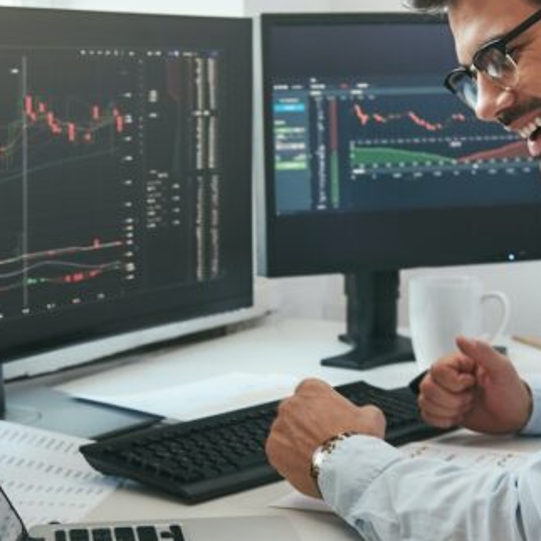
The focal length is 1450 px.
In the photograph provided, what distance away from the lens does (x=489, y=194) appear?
2130 mm

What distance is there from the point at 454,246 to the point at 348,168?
21 cm

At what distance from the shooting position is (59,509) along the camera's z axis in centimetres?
136

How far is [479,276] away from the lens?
8.46 feet

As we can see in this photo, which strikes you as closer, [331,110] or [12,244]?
[12,244]

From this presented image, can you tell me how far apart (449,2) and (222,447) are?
1.67 ft

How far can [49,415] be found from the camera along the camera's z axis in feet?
5.65

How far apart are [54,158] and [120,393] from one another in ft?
1.12

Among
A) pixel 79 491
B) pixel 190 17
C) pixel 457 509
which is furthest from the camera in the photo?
pixel 190 17

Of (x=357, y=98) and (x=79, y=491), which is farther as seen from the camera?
(x=357, y=98)

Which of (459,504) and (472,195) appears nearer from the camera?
(459,504)

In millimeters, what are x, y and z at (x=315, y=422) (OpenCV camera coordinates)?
(42, 144, 1384)

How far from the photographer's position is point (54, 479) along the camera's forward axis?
1.45m

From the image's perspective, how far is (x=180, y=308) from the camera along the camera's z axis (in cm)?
187

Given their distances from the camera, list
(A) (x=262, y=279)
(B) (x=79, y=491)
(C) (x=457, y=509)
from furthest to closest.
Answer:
(A) (x=262, y=279) → (B) (x=79, y=491) → (C) (x=457, y=509)

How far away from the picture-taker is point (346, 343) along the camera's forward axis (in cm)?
219

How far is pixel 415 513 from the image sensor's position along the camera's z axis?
1.21m

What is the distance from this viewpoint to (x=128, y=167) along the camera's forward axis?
1769 mm

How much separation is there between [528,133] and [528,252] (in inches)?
28.3

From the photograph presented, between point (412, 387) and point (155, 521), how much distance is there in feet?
1.58

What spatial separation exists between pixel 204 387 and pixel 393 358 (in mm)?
323

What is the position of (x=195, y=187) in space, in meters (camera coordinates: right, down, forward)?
(-0.10, -0.11, 1.87)

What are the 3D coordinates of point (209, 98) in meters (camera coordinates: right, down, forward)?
(-0.08, -0.22, 1.86)
